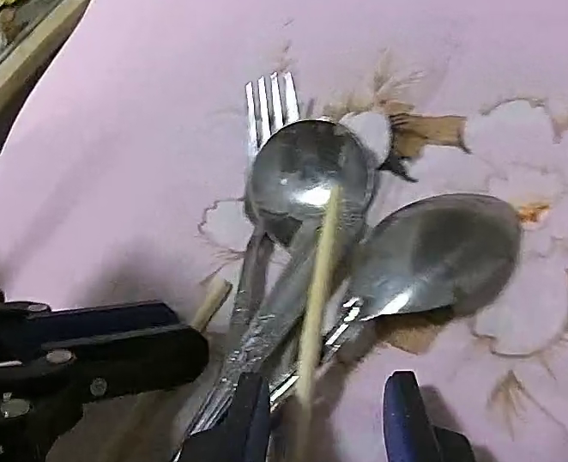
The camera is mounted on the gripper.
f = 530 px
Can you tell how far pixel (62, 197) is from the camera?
26.9 cm.
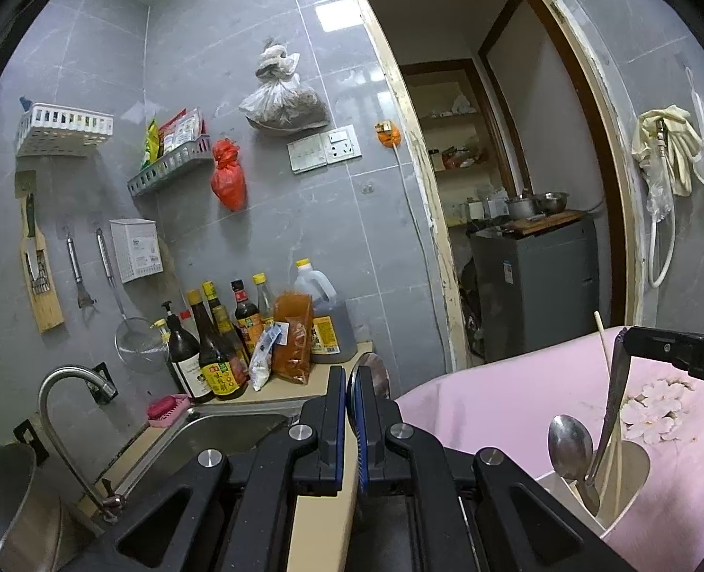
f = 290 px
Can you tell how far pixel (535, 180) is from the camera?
146.7 cm.
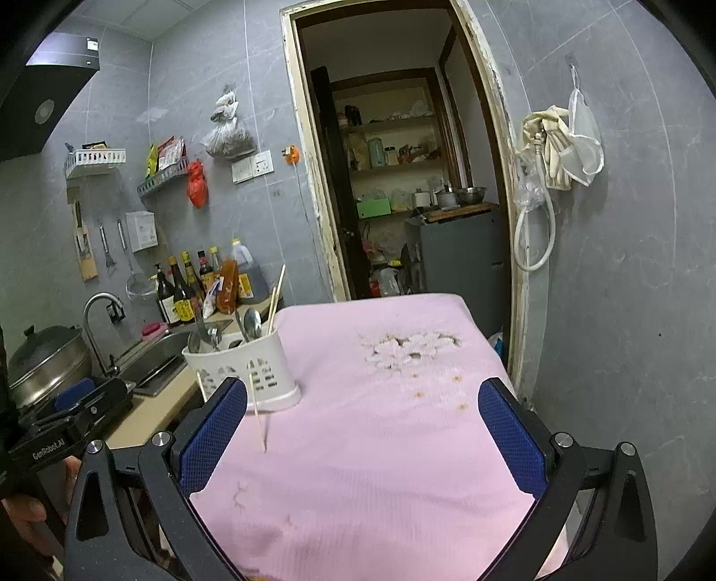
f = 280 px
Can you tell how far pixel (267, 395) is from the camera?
41.1 cm.
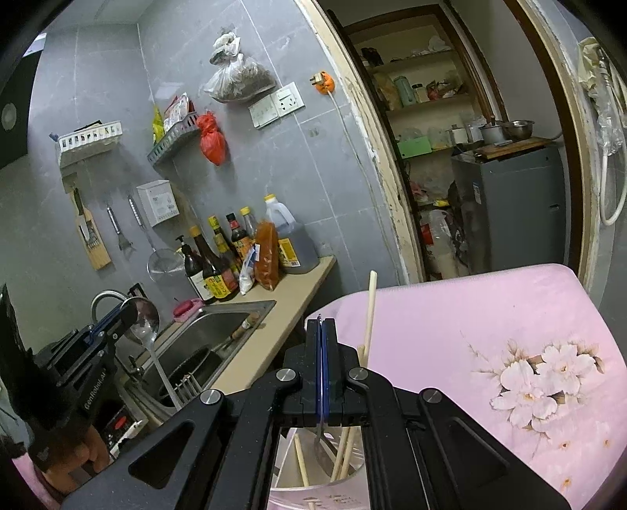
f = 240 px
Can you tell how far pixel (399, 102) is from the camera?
143.3 cm.
